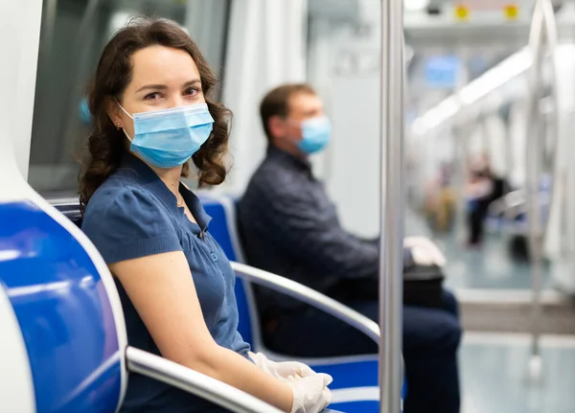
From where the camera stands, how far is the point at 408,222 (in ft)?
41.5

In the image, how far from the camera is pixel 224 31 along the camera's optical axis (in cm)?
387

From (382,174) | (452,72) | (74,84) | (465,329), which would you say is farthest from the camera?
(452,72)

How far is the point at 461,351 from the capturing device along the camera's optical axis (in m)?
4.02

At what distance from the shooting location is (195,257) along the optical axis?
1.20 meters

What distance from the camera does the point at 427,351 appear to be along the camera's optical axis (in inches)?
87.4

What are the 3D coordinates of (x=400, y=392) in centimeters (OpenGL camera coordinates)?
(18, -31, -108)

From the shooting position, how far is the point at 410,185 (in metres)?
14.9

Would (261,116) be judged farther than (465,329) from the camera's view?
No

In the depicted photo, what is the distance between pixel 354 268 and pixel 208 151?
1.08 m

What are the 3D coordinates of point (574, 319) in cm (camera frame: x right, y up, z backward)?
(216, -85, -495)

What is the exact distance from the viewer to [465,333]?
444 centimetres

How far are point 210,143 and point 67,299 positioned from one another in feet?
1.77

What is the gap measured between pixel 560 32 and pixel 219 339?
5.39m

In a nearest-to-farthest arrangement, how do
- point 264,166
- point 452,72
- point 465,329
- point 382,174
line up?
1. point 382,174
2. point 264,166
3. point 465,329
4. point 452,72

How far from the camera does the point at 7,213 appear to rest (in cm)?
105

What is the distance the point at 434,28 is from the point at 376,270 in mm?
3714

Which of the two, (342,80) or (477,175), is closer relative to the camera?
(342,80)

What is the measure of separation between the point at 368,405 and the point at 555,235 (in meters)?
4.46

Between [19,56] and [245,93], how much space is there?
2.39m

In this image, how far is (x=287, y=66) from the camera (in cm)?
402

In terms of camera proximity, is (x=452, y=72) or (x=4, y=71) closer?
(x=4, y=71)

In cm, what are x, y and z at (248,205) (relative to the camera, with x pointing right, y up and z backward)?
(-13, 0, -218)
